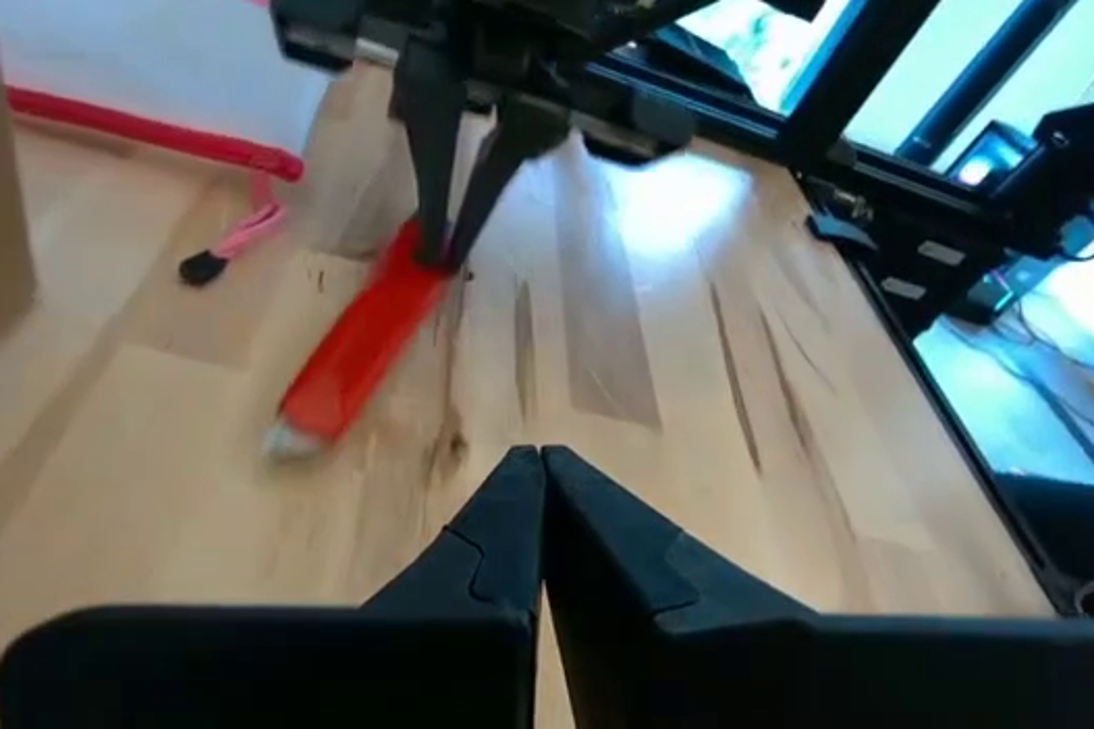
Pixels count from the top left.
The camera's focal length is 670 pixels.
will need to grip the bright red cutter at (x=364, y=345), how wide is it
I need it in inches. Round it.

Roughly 1 in

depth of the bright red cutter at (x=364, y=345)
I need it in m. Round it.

Roughly 0.26 m

